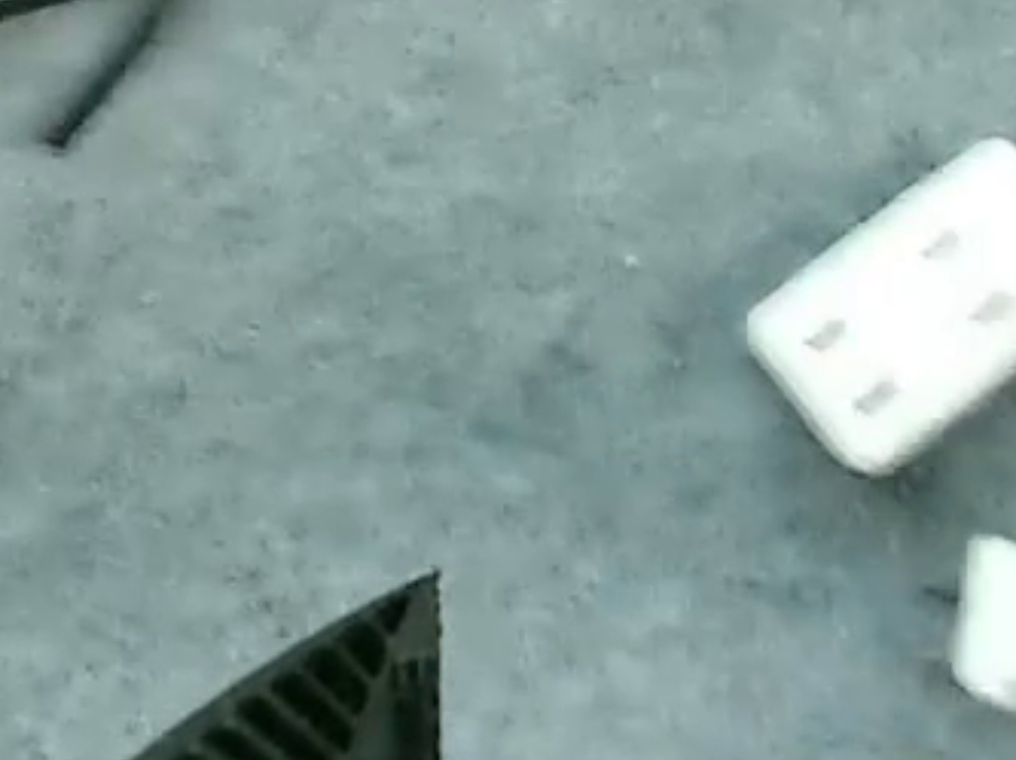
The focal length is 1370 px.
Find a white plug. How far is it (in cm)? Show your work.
Position in the image: (913, 318)
Edge pixels: (881, 211), (1011, 377)
Span in pixels = √((1011 − 881)² + (377 − 211)²) = 211 px
Physical span ≈ 3.1 cm
Depth = focal length × physical span / span in pixels = 1370 × 3.1 / 211 = 20.1 cm
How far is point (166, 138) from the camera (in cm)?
24.4
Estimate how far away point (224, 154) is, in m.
0.242
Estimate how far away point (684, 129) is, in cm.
22.9
